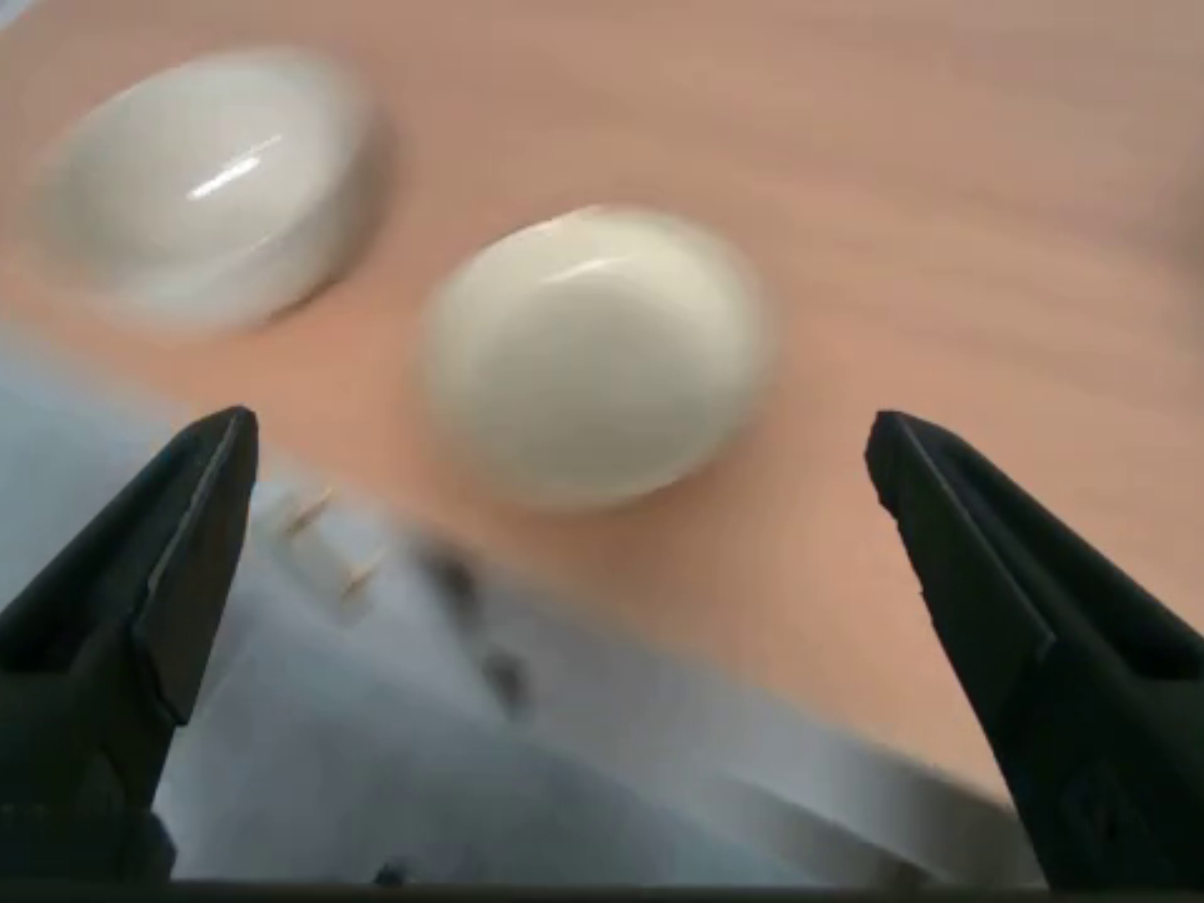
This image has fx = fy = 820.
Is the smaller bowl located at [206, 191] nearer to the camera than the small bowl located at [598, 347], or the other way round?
The small bowl
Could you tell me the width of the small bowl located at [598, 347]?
~14.4cm
